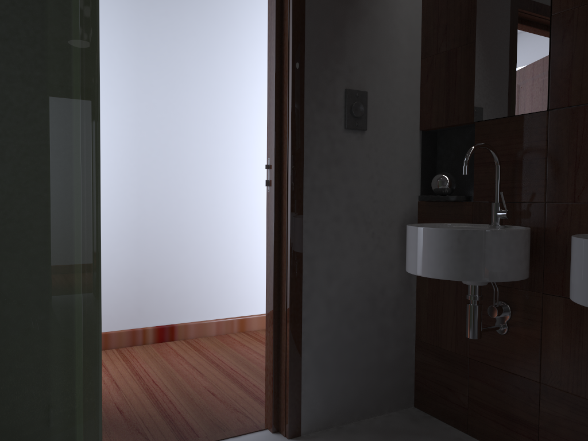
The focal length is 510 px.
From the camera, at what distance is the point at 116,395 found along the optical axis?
2.45 m

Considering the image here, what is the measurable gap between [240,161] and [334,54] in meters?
1.64

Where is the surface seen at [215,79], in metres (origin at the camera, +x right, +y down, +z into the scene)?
(-0.54, -0.96, 3.47)

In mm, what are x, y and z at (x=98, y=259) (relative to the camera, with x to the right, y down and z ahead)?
(-361, 72, 941)

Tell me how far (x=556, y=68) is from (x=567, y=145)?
0.27 m

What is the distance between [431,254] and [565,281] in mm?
466

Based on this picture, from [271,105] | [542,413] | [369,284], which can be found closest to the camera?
[542,413]

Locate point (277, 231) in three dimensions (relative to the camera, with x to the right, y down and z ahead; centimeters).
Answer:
(-7, 5, 205)

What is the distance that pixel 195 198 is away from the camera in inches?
135

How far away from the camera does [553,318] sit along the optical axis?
1.75 m

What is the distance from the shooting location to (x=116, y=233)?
3198 mm

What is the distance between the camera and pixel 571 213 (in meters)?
1.69

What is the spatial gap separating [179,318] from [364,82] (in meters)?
2.07

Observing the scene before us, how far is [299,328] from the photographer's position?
6.67ft

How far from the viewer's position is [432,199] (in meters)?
2.10

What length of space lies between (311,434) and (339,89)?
1.41 meters

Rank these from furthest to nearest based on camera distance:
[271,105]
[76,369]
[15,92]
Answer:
[271,105] → [76,369] → [15,92]

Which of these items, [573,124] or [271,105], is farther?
[271,105]

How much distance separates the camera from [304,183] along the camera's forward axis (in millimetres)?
2015

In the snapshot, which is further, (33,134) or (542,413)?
(542,413)

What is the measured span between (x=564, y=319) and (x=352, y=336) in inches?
32.2

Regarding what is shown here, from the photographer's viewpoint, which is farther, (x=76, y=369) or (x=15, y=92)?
(x=76, y=369)

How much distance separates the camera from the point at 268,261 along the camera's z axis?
2093 millimetres
